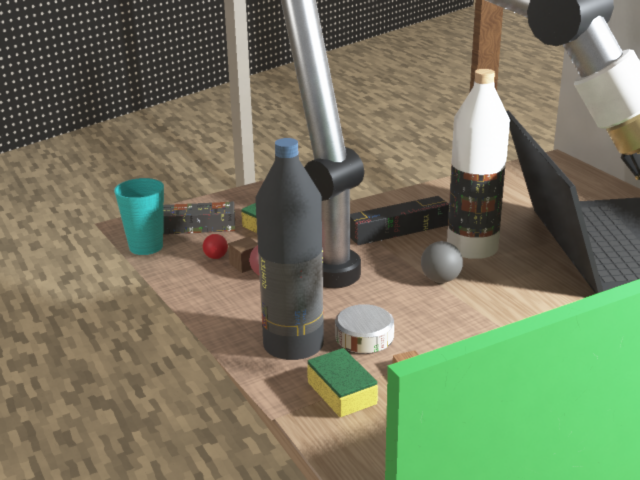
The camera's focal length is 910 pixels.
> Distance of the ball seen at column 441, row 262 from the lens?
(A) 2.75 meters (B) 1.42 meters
(B)
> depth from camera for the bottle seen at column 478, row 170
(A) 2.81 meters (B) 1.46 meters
(B)
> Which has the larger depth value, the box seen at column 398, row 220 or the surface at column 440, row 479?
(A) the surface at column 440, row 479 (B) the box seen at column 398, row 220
(B)
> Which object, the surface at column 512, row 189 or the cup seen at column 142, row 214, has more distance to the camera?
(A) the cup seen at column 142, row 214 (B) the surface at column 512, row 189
(B)
